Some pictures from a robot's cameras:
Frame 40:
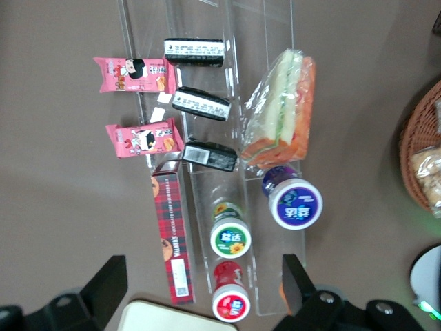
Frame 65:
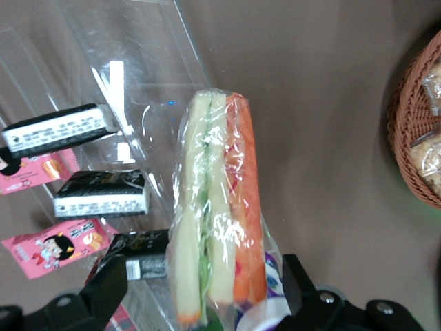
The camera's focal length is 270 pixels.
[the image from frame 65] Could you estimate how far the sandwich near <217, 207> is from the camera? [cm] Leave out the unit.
15.0
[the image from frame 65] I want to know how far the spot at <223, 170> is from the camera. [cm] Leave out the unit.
16.3
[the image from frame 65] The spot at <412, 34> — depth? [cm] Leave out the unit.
36.4
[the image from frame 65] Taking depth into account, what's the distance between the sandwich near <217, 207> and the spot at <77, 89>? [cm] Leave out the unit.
27.5
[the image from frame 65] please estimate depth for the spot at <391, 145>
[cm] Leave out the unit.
40.3
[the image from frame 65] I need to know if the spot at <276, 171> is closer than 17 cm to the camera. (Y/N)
N.
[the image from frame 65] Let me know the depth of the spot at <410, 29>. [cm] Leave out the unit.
36.1
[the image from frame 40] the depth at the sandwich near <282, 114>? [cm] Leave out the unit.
25.7
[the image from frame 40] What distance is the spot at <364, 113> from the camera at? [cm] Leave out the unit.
49.2
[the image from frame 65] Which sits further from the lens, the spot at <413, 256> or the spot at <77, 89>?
spot at <413, 256>
